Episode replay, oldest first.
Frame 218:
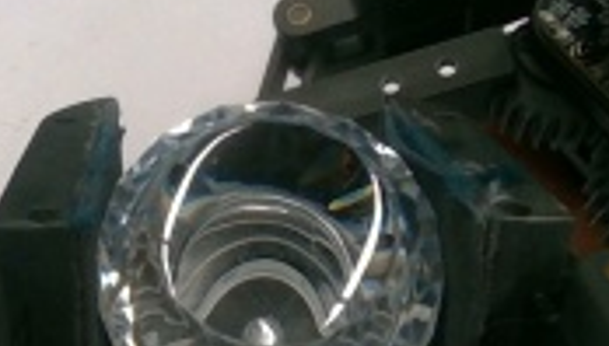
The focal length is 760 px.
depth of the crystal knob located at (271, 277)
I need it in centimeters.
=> Close to 9.7 cm.
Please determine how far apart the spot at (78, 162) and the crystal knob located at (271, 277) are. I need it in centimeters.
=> That's roughly 2.8 cm.
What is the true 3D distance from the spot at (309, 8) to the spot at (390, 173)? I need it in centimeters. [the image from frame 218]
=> Best guess: 6.0 cm.
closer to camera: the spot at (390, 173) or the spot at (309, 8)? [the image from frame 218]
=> Closer: the spot at (390, 173)
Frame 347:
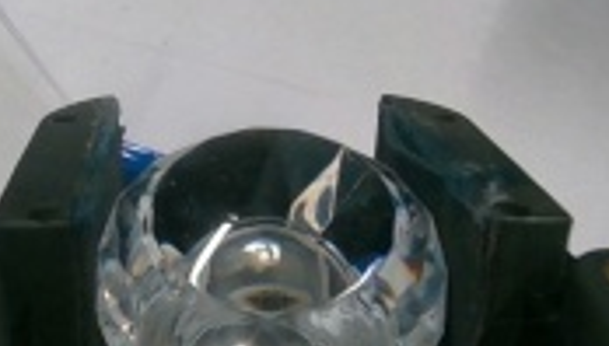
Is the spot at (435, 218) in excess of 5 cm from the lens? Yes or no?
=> Yes
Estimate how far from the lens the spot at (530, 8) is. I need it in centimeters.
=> It's 29.1 cm away.
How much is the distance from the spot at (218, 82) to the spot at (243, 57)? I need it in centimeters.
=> ~1.4 cm
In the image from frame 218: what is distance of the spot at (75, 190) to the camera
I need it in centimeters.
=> The spot at (75, 190) sits about 8.5 cm away.
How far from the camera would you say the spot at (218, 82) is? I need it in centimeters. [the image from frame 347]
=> Somewhere near 26.4 cm.
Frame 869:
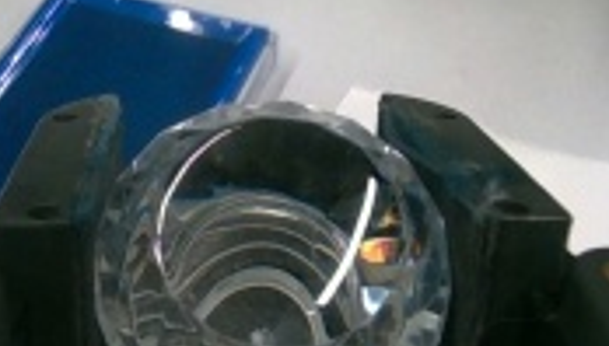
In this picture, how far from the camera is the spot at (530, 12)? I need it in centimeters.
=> 29.3 cm.
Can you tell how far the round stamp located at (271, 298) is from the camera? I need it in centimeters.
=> Roughly 9.4 cm.
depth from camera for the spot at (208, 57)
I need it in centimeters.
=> Maybe 25.7 cm.
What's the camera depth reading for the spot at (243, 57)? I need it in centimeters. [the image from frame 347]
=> The spot at (243, 57) sits about 27.1 cm away.
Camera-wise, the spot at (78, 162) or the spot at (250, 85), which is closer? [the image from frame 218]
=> I'd say the spot at (78, 162).
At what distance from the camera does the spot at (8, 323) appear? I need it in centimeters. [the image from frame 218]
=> The depth is 7.0 cm.
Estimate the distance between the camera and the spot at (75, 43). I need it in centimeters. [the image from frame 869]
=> Roughly 26.0 cm.
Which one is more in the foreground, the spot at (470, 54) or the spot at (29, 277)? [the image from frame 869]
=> The spot at (29, 277).
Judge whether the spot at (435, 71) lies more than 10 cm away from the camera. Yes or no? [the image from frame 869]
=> Yes
